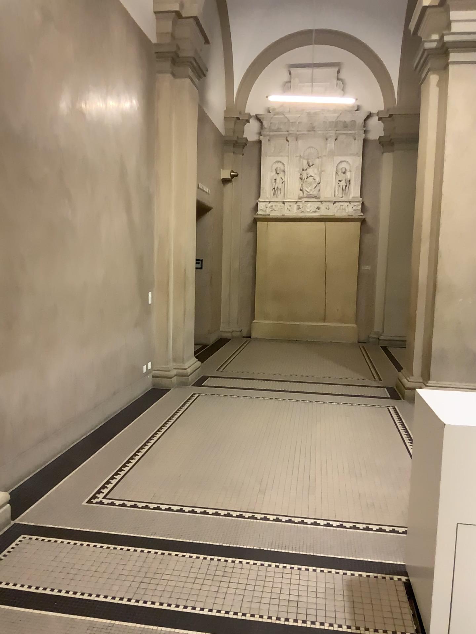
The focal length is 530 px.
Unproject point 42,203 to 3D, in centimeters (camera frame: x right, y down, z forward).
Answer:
(-145, -80, 393)

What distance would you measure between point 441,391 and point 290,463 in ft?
6.54

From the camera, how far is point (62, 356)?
434 cm

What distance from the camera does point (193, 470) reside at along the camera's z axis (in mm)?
4059

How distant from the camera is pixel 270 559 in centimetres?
286

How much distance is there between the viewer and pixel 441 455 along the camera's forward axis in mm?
2150

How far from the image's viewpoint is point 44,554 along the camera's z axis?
287 centimetres

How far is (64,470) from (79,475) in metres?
0.15

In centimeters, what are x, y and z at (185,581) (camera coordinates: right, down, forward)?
(-26, 137, 265)

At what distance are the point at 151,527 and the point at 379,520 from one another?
1.42m

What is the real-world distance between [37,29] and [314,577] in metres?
4.02

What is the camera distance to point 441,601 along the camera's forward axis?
88.9 inches

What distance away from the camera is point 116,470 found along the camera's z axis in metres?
4.01

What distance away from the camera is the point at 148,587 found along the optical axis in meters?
2.61

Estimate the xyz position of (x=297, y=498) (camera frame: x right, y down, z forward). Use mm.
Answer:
(416, 1293, 3635)

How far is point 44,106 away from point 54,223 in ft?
2.82

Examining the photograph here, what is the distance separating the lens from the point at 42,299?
3994 mm

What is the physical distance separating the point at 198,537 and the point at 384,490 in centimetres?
145
